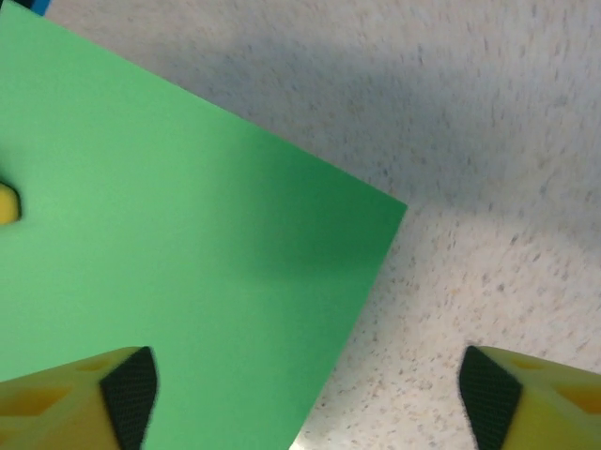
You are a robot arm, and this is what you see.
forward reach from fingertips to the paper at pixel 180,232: 0.081 m
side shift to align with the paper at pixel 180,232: left 0.057 m
